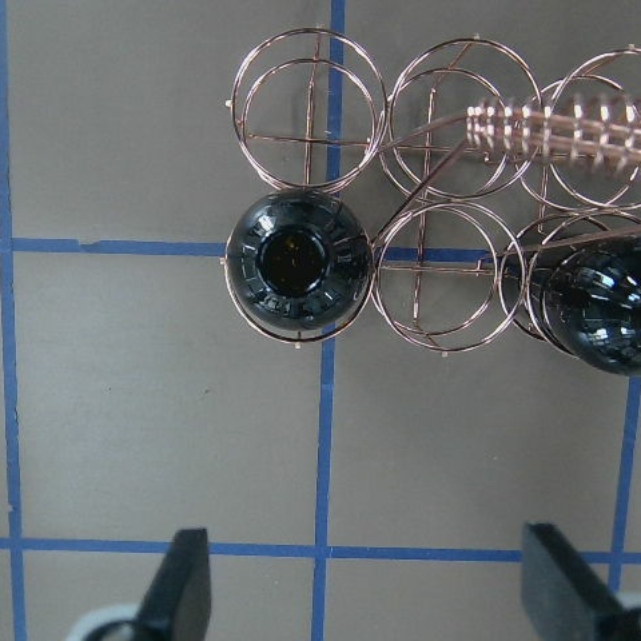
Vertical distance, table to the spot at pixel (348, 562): 0.0 cm.
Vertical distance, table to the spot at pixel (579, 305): 15.9 cm.
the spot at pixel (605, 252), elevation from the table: 15.1 cm.
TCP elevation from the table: 31.5 cm.
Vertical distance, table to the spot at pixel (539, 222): 1.6 cm.
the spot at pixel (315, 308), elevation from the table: 17.2 cm.
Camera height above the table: 46.5 cm.
